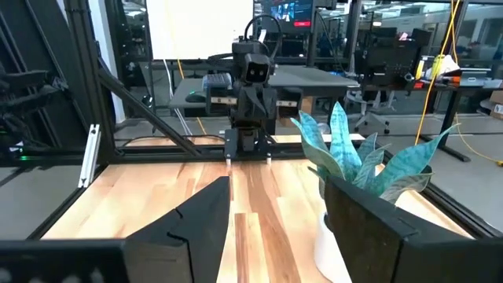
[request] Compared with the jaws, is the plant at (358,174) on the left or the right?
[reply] Right
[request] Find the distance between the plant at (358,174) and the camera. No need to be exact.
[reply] 30cm
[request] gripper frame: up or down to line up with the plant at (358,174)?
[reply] Down
